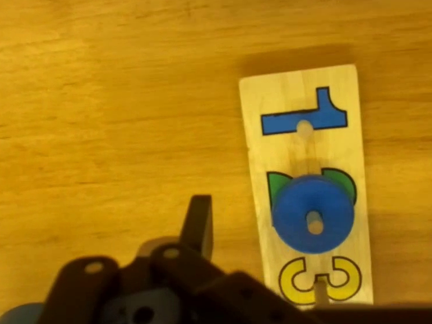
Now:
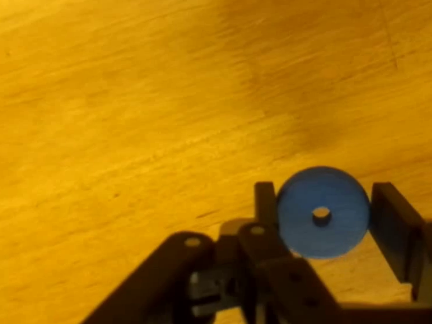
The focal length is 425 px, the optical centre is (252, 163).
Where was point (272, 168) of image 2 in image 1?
[63, 92]
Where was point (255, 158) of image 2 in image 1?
[46, 79]
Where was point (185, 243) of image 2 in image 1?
on the gripper
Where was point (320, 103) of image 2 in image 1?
[115, 37]
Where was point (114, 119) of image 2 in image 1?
out of view
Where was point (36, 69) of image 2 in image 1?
out of view
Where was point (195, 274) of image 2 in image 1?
on the gripper
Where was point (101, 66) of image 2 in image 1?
out of view
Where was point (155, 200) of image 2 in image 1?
out of view
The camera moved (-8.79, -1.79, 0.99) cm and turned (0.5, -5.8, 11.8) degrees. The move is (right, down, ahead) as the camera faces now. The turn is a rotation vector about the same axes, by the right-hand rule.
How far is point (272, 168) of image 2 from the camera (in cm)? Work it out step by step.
In image 1: (63, 92)
Lens distortion: small
Without the rotation = (63, 92) rotated by (-0.5, 5.8, -11.8) degrees = (103, 133)
Disparity in x = 103 - 272 = -169 px
Pixels from centre = 103 - 252 = -149 px
Depth = (focal length * move right - pixels from centre * move ahead) / disparity = (425 * (-8.79) - (-149) * 0.99) / (-169) = (-3735.75 - (-147.51)) / (-169) = -3588.24 / (-169) = 21.2 cm
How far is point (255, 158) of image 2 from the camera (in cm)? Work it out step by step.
In image 1: (46, 79)
Lens distortion: small
Without the rotation = (46, 79) rotated by (-0.5, 5.8, -11.8) degrees = (85, 124)
Disparity in x = 85 - 255 = -170 px
Pixels from centre = 85 - 252 = -167 px
Depth = (focal length * move right - pixels from centre * move ahead) / disparity = (425 * (-8.79) - (-167) * 0.99) / (-170) = (-3735.75 - (-165.33)) / (-170) = -3570.42 / (-170) = 21.0 cm
